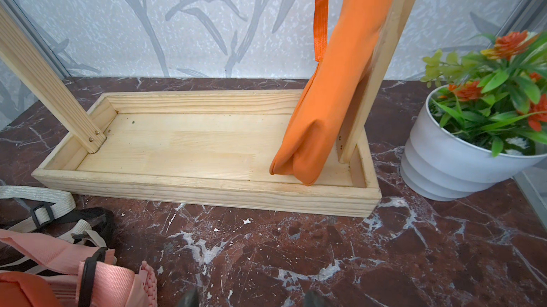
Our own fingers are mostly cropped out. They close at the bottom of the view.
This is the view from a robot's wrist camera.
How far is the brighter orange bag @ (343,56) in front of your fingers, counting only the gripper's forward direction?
0.100 m or so.
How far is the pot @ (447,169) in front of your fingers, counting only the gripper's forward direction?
0.176 m or so.
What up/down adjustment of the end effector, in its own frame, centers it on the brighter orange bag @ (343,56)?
It's 0.097 m up.
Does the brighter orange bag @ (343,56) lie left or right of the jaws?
My answer: right.
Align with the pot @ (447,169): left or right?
I'm going with right.
